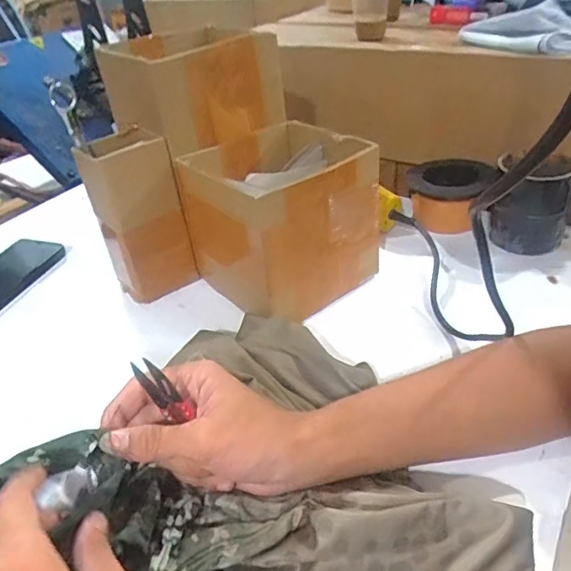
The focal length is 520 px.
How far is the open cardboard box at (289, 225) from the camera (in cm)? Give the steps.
Endpoints: (183, 212), (378, 212)
True span ≈ 21.0 cm
Span in pixels = 378 − 183 = 195 px
Depth = focal length × true span / span in pixels = 520 × 21.0 / 195 = 56.0 cm
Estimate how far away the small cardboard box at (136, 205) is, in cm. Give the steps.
Endpoints: (111, 134), (166, 295)
True span ≈ 18.8 cm
Span in pixels = √((166 − 111)² + (295 − 134)²) = 170 px
Depth = focal length × true span / span in pixels = 520 × 18.8 / 170 = 57.5 cm
